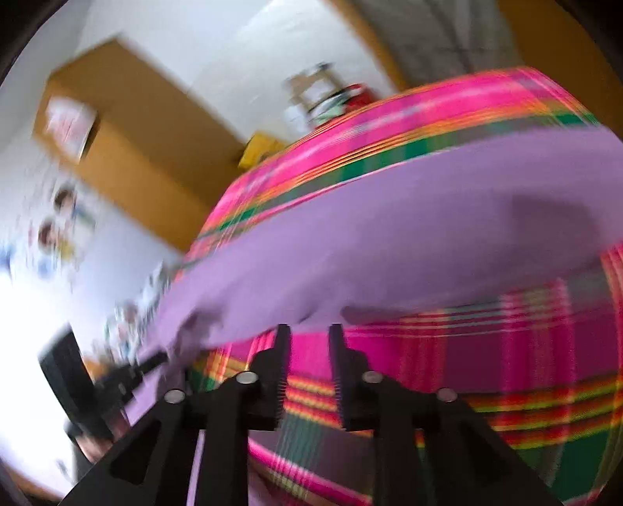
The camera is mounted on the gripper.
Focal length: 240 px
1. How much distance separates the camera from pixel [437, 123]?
228 mm
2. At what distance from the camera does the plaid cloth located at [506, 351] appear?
86 mm
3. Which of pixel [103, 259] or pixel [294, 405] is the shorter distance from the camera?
pixel [294, 405]
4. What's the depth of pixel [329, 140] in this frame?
372 mm
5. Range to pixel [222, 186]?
1246 mm
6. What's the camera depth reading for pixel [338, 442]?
113 mm
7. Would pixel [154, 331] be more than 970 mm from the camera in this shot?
nope
